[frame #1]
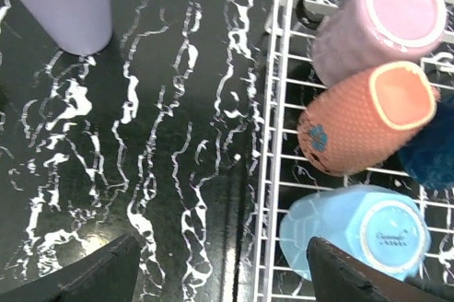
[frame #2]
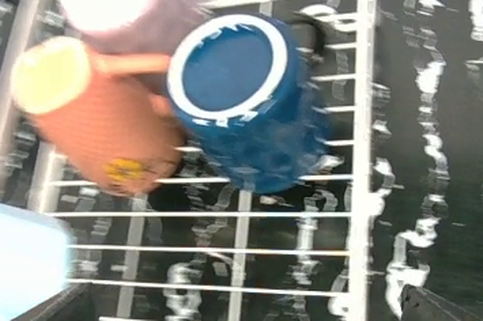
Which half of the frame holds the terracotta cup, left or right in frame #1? right
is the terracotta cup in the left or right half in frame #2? left
